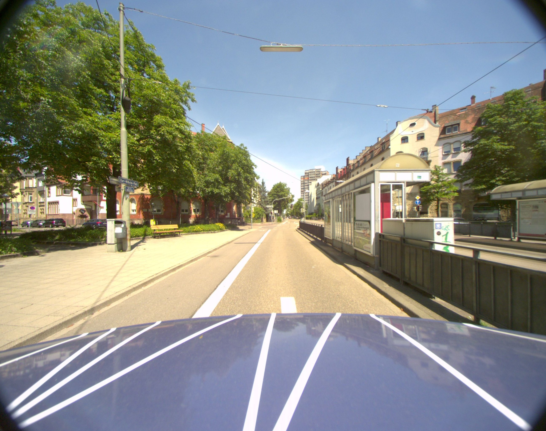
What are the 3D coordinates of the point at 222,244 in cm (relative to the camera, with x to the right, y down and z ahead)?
(-309, 161, 1140)

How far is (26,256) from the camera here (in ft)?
21.9

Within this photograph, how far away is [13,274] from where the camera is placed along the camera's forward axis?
507 cm

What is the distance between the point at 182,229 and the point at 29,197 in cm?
5717

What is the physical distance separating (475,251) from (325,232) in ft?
21.9

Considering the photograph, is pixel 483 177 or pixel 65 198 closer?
pixel 483 177

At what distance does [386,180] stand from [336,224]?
3.57 meters

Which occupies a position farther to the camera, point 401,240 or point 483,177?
point 483,177

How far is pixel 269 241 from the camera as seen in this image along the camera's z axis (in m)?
13.3

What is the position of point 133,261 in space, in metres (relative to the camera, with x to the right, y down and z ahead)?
(-5.06, 1.57, 6.88)

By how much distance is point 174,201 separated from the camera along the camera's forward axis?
3317 centimetres

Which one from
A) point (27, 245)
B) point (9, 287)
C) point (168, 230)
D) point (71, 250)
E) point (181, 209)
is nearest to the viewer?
point (9, 287)

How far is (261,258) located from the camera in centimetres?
780

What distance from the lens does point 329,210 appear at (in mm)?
8774

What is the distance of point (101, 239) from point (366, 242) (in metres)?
12.5

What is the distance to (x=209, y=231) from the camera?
17054mm

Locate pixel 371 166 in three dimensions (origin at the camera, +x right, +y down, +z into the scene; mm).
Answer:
(23482, -12270, 46459)

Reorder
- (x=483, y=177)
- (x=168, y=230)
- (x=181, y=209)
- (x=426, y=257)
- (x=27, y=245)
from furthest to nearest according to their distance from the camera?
(x=181, y=209)
(x=483, y=177)
(x=168, y=230)
(x=27, y=245)
(x=426, y=257)

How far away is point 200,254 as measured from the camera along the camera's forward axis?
8.44 meters

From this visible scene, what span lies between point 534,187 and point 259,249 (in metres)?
12.4

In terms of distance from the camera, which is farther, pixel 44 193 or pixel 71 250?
pixel 44 193

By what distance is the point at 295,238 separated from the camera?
14336 mm

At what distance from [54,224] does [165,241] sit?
37.9m
